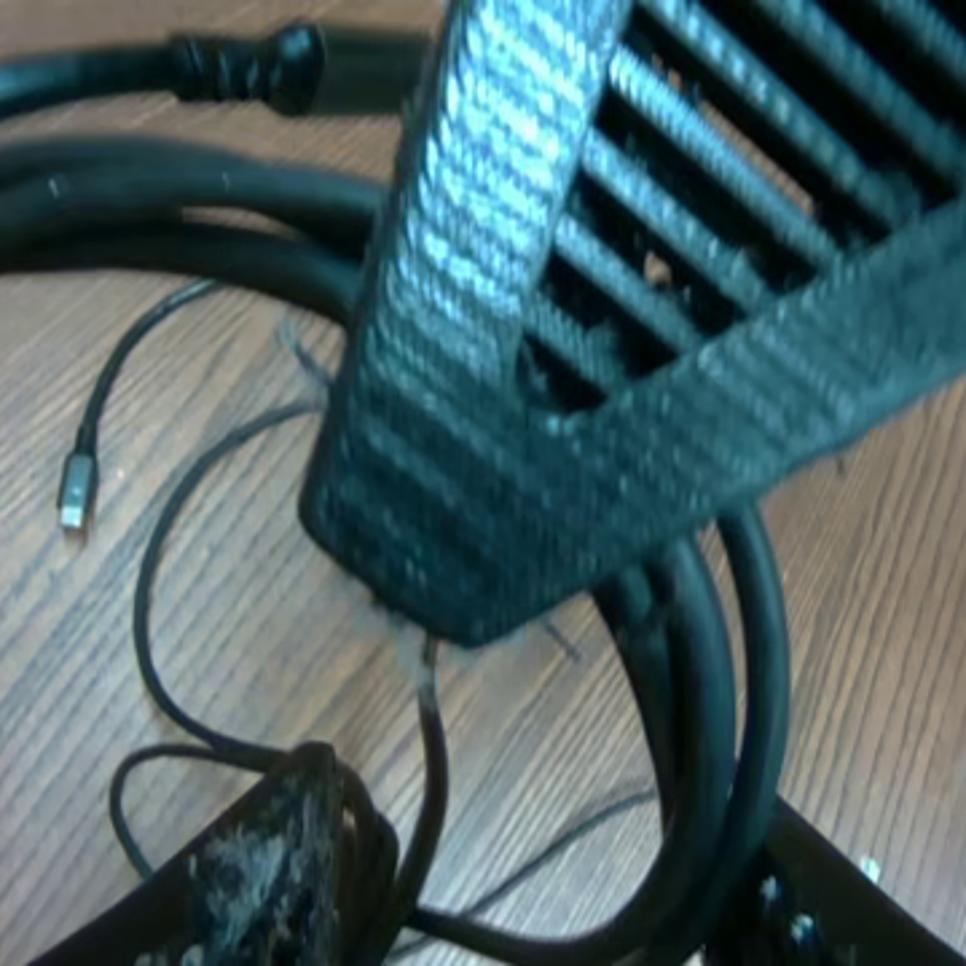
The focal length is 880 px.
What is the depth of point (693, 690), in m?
0.076
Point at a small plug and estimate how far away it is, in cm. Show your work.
Position in the image: (76, 500)
Opposite edges: (70, 532), (83, 455)
Size in pixels = √((83 − 70)² + (532 − 455)²) = 78 px
True size ≈ 3.0 cm
Depth = focal length × true size / size in pixels = 880 × 3.0 / 78 = 33.8 cm
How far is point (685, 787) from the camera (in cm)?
7.8
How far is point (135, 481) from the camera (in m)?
0.338
